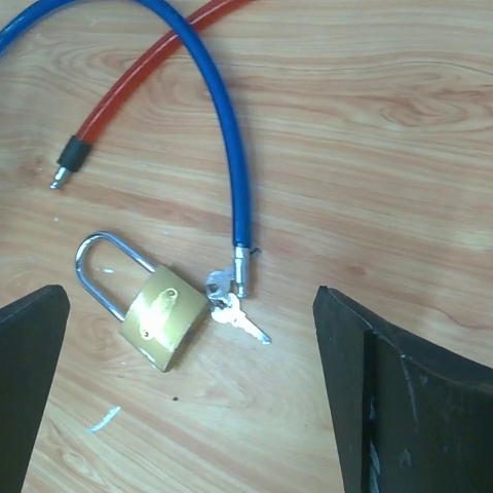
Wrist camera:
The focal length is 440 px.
1. Would turning the camera right reduce the error in centring the padlock?
A) yes
B) no
B)
2. Laying a cloth over one half of the frame, left or right, which half leaves the padlock covered?
A) right
B) left
B)
